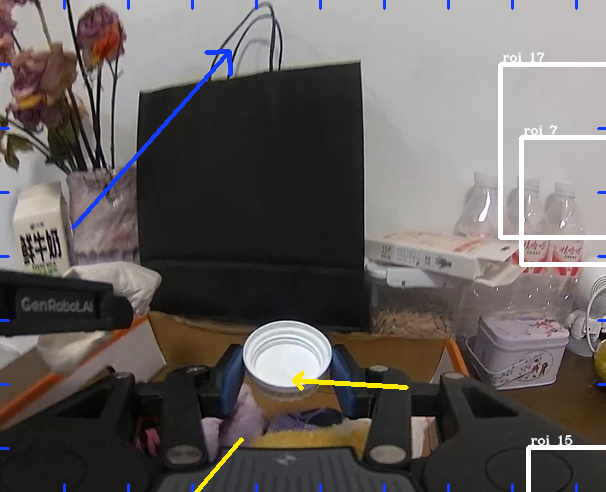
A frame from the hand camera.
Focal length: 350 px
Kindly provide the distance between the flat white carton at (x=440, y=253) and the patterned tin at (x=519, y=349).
14.1 cm
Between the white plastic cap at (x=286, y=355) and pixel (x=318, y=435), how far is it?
7.0 cm
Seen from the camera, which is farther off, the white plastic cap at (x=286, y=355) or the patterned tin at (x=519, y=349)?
The patterned tin
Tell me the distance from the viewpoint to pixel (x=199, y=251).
36.3 cm
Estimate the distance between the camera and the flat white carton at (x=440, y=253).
30.8 cm
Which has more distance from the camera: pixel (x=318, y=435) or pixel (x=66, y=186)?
Pixel (x=66, y=186)
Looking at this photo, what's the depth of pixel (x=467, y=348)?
38.0 cm
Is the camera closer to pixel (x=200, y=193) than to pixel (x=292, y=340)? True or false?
False
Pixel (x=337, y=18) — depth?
38.8 cm
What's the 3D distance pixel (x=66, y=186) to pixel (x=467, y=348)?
57.6 cm
